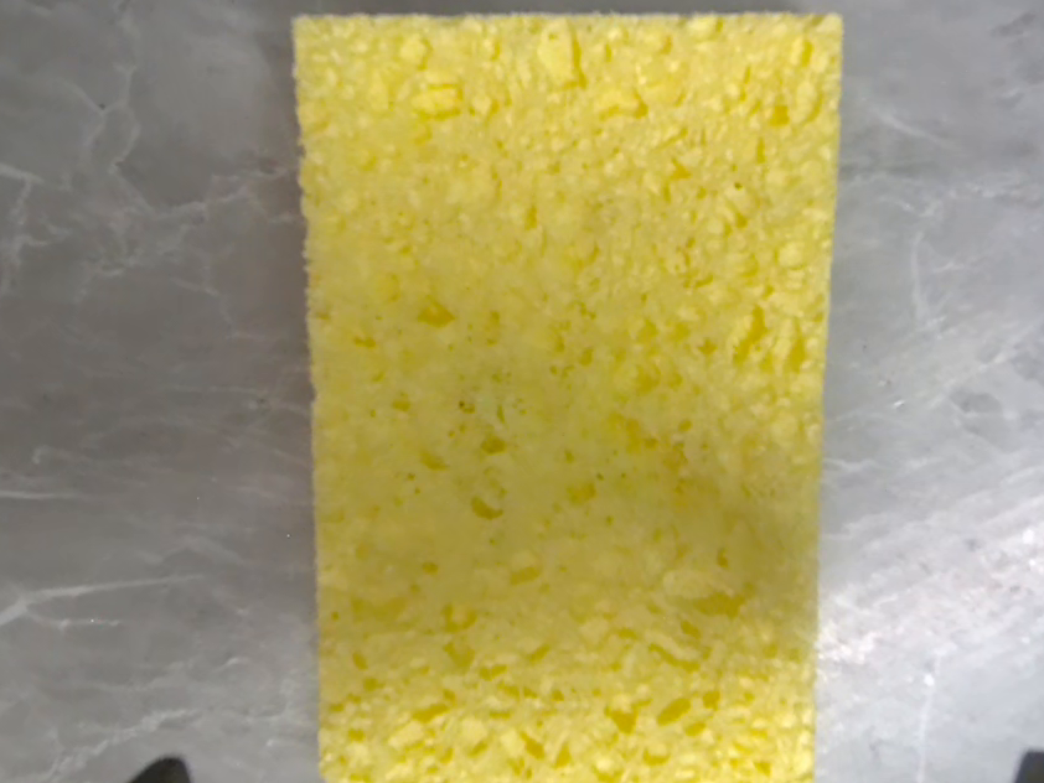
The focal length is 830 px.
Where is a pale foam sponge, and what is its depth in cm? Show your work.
Pixel: (563, 181)
Edge pixels: (313, 444), (819, 441)
Size in pixels = √((819 − 313)² + (444 − 441)²) = 506 px
Actual size ≈ 7.3 cm
Depth = focal length × actual size ÷ size in pixels = 830 × 7.3 ÷ 506 = 12.0 cm
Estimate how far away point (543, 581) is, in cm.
12.3
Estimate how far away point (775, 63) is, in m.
0.11
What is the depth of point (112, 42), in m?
0.13
